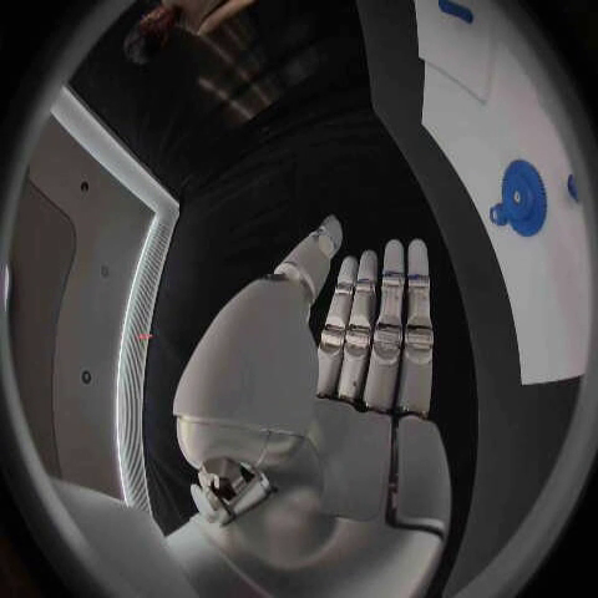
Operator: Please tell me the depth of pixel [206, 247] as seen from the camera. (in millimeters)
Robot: The camera sees pixel [206, 247] at a depth of 929 mm.
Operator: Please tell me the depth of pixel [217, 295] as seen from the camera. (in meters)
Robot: From the viewpoint of this photo, pixel [217, 295] is 0.775 m away.
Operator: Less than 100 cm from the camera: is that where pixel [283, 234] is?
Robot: Yes.
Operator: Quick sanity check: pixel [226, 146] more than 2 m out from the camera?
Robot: No.
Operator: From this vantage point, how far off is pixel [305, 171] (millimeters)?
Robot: The camera is separated from pixel [305, 171] by 769 mm.
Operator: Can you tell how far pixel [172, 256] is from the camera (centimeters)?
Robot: Pixel [172, 256] has a depth from the camera of 111.8 cm.
